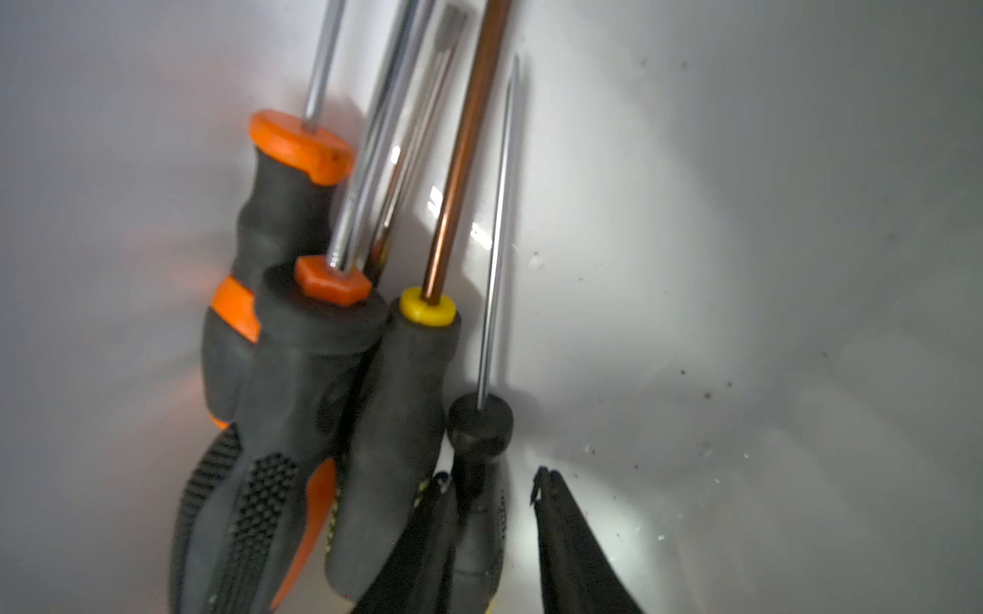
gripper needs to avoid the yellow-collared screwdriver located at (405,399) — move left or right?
right
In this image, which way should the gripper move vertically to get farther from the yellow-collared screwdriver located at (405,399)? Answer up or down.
down
